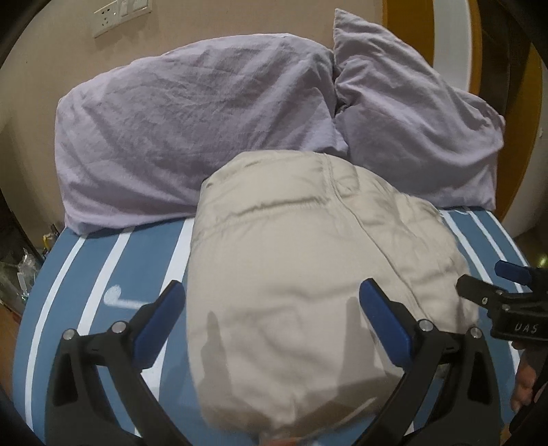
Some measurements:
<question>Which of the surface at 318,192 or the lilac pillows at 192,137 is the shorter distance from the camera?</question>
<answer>That would be the surface at 318,192.</answer>
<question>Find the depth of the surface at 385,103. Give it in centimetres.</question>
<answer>I'd estimate 27.8 cm.</answer>
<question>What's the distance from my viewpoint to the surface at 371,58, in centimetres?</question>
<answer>Its depth is about 25.4 cm.</answer>
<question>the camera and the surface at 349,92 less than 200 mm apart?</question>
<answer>no</answer>
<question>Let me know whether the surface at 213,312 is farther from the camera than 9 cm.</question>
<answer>yes</answer>
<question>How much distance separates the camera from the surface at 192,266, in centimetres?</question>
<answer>Looks like 17.3 cm.</answer>
